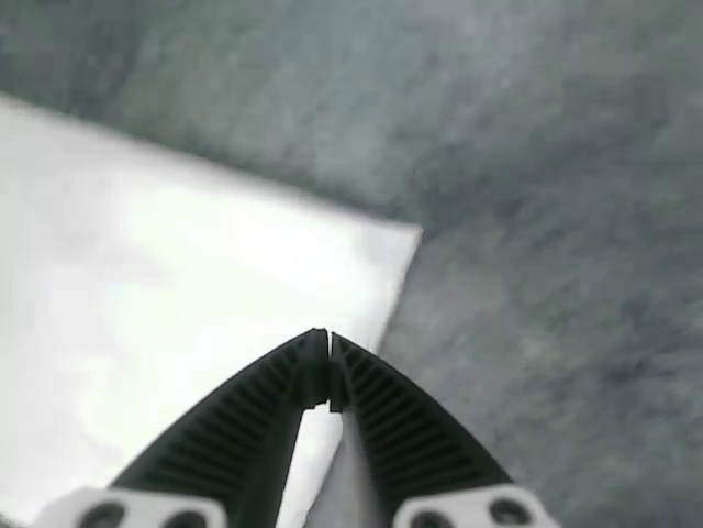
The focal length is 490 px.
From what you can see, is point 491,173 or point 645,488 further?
point 645,488

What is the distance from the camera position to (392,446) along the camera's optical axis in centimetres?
9.1

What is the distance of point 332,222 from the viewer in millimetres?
168

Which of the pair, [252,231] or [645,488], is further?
[645,488]

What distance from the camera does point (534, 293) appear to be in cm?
17.5

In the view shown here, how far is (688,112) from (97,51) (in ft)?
0.62

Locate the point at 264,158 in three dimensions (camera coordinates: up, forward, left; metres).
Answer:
(0.035, 0.163, 0.032)

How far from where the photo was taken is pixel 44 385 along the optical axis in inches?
7.25

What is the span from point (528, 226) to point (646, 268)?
44 millimetres

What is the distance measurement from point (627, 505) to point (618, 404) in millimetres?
45

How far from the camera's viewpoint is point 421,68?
0.16 m

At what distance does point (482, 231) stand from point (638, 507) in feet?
0.42

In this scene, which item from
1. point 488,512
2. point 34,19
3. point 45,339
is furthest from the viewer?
point 45,339

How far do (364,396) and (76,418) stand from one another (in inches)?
5.48

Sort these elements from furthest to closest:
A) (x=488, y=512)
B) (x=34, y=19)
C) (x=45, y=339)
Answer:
(x=45, y=339), (x=34, y=19), (x=488, y=512)

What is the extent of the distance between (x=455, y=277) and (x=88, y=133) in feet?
0.43

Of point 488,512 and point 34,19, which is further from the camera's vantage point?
point 34,19

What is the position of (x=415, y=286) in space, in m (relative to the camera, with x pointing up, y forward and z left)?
(-0.008, 0.174, -0.019)

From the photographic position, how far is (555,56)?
0.15 m

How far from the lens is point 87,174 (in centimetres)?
16.4

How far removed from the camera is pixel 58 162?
6.43 inches

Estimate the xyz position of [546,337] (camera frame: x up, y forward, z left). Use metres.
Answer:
(-0.026, 0.179, -0.066)

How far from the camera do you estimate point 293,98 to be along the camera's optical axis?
0.16 m
